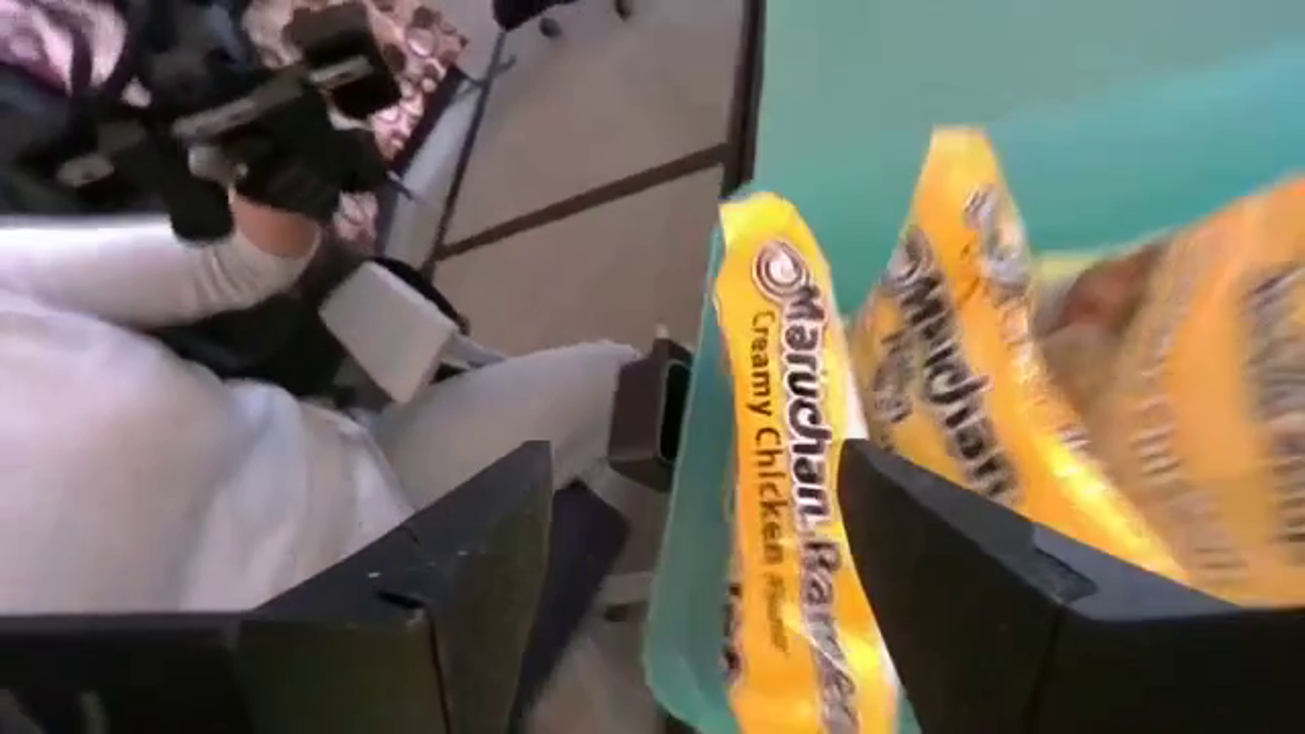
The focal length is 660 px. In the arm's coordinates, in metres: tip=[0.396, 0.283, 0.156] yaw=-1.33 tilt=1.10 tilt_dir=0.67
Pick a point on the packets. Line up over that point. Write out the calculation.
Packets: at (794, 490)
Where the gripper would land: (808, 533)
Offset right in the image ≈ 0.000 m
Offset up in the image ≈ 0.008 m
Image right, in the arm's axes = (cos(yaw), sin(yaw)) = (cos(-1.33), sin(-1.33)) = (0.238, -0.971)
Image up, in the arm's axes = (-sin(yaw), cos(yaw)) = (0.971, 0.238)
Move = offset right × image right + offset up × image up = 0.000 × (0.238, -0.971) + 0.008 × (0.971, 0.238) = (0.008, 0.002) m
New position = tip + move = (0.396, 0.283) + (0.008, 0.002) = (0.404, 0.285) m
Distance to move = √(0.008² + 0.002²) = 0.008 m
Lined up before the move (within 0.02 m)? 0.008 < 0.02, so yes
